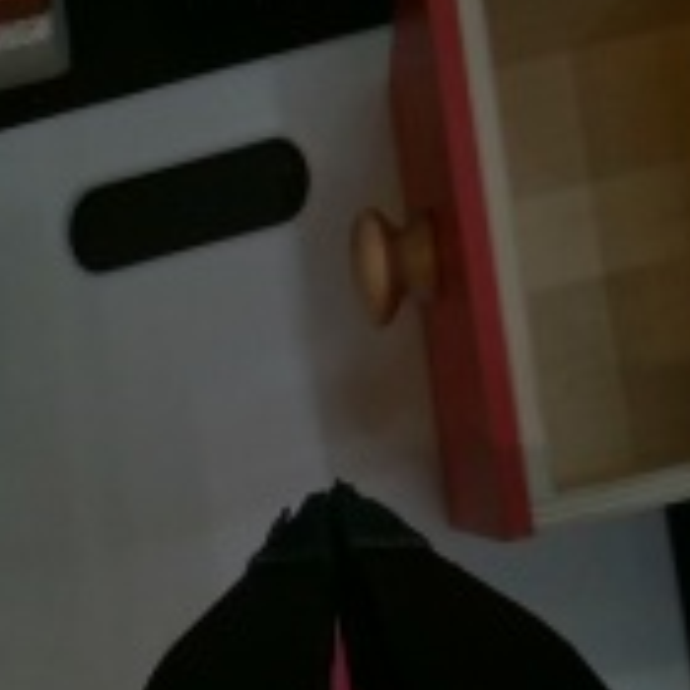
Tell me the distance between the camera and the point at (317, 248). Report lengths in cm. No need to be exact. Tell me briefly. Somewhere near 26 cm.
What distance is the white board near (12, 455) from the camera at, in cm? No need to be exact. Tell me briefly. It's about 25 cm away.
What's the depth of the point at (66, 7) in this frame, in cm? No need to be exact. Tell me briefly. Roughly 27 cm from the viewpoint.
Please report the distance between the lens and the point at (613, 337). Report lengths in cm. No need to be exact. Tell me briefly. 26 cm.
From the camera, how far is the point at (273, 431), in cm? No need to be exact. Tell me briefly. Approximately 26 cm.
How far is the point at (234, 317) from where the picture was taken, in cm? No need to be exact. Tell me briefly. About 26 cm from the camera.
